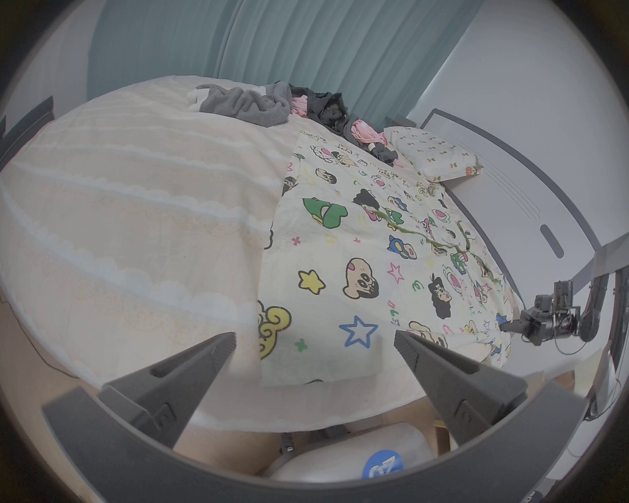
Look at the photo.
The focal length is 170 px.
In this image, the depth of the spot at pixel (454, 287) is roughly 21.1 cm.
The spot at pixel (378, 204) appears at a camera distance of 23.3 cm.
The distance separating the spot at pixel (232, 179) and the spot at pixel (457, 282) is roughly 35.4 cm.
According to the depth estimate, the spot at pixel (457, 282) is 22.4 cm from the camera.
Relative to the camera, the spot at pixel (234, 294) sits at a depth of 10.2 cm.
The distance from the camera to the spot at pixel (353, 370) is 10.0 cm.
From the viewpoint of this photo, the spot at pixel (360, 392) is 9.6 cm away.
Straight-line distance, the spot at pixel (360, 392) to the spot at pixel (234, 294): 11.0 cm.
